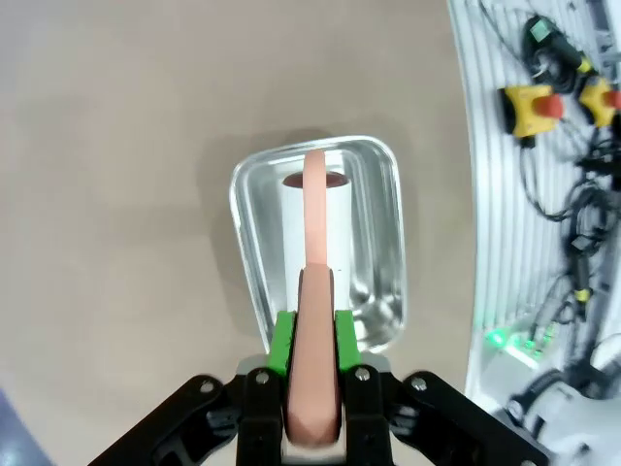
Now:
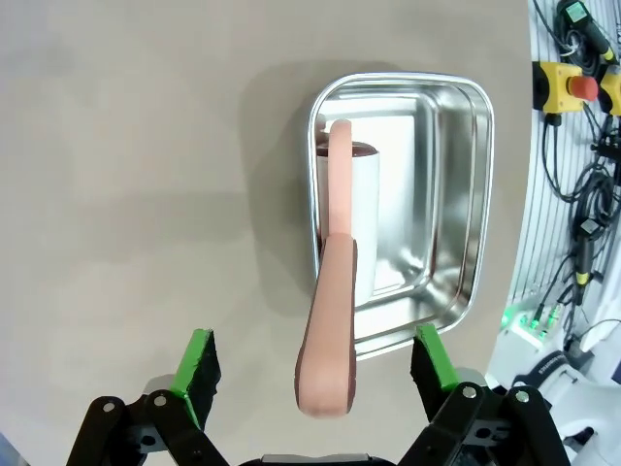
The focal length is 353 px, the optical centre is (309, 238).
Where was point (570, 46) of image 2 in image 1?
[538, 66]
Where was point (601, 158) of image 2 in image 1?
[589, 173]
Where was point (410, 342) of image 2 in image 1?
hidden
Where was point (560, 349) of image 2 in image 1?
[557, 367]
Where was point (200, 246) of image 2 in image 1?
[178, 280]
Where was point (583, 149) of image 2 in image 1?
[570, 165]
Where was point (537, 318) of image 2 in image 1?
[531, 338]
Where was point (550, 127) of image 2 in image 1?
[526, 150]
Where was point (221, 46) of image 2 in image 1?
[180, 131]
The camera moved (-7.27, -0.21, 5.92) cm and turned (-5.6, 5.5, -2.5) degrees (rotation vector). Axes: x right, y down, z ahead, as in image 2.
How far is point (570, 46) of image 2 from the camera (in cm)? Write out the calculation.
Same point in image 1: (538, 66)
Lens distortion: too large to triangulate
Estimated depth ≈ 40.4 cm
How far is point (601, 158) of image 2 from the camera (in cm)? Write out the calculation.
Same point in image 1: (589, 173)
Lens distortion: too large to triangulate
Estimated depth ≈ 54.3 cm
